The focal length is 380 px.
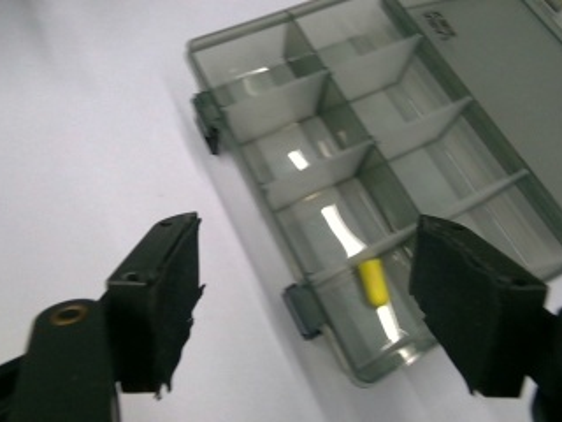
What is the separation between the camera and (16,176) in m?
0.222

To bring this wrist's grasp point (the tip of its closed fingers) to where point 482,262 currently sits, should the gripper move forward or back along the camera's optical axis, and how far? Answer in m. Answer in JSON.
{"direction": "back", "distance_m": 0.037}

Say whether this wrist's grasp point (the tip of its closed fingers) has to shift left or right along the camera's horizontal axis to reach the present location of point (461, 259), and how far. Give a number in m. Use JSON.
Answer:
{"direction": "right", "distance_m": 0.032}

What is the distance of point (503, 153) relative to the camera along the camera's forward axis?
0.204 meters

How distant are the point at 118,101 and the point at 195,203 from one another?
0.090 m

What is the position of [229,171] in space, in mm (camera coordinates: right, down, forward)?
(-31, -24, 231)

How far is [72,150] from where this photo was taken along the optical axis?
23.1cm

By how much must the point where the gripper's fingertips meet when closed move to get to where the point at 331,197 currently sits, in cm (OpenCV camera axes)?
(2.4, -1.4, 11.4)

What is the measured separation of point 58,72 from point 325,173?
0.193 meters

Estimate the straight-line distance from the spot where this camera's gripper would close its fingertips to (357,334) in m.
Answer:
0.111

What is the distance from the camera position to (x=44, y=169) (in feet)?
0.738

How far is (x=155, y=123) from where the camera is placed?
0.240 meters

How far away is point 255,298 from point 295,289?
37 mm

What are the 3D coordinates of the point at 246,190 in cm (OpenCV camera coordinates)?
(-2.0, -1.2, 22.7)

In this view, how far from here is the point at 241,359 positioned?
0.195 meters

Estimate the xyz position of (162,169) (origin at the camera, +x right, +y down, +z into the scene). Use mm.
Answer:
(-72, -25, 229)

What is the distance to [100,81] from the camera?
0.249 meters

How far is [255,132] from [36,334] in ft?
0.607

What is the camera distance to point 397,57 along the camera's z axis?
22.9 cm

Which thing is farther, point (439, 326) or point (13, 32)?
point (13, 32)

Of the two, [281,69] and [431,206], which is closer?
[431,206]

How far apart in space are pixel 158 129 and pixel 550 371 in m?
0.227

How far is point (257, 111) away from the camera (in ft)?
0.692

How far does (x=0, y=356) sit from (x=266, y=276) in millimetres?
141

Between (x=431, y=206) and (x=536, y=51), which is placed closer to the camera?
(x=431, y=206)

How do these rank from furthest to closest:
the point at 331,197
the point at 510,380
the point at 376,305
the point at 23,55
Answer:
the point at 23,55 → the point at 331,197 → the point at 376,305 → the point at 510,380

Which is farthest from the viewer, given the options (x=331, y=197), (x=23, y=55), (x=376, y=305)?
(x=23, y=55)
